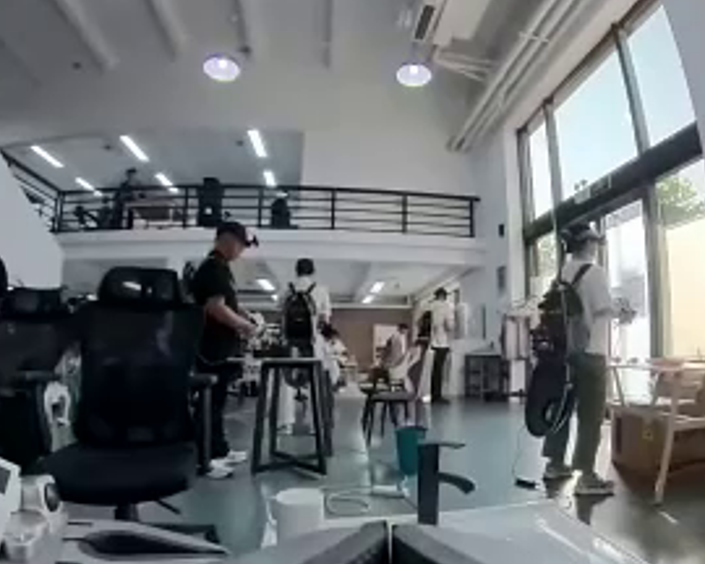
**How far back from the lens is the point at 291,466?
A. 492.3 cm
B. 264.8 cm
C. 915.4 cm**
B

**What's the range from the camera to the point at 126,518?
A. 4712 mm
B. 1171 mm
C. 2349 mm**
B

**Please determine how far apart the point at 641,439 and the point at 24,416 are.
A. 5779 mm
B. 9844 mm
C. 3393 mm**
C

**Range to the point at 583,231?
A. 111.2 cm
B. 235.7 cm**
B

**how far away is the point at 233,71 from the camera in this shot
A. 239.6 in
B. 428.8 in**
A

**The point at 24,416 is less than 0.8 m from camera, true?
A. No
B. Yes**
A

